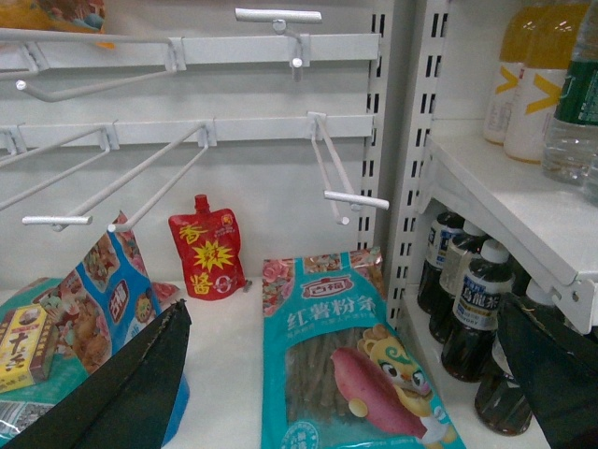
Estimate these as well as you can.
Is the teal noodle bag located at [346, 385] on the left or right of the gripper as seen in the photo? right
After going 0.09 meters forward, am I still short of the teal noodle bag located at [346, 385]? Yep
